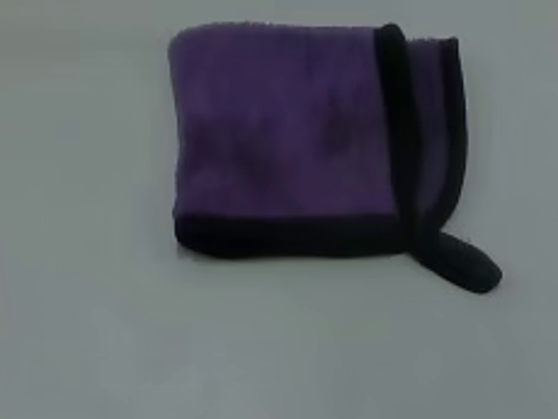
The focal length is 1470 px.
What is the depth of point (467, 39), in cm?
63.8
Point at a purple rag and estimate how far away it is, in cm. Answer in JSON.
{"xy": [323, 131], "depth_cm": 59.8}
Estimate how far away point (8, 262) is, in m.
0.576
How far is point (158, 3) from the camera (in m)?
0.652
